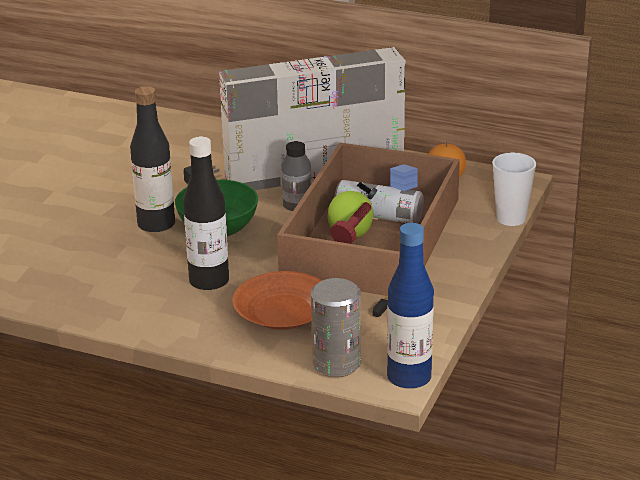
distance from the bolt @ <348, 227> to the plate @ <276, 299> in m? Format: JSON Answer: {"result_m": 0.15}
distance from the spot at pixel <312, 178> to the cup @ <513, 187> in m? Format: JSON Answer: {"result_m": 0.35}
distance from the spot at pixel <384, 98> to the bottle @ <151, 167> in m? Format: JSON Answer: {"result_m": 0.41}
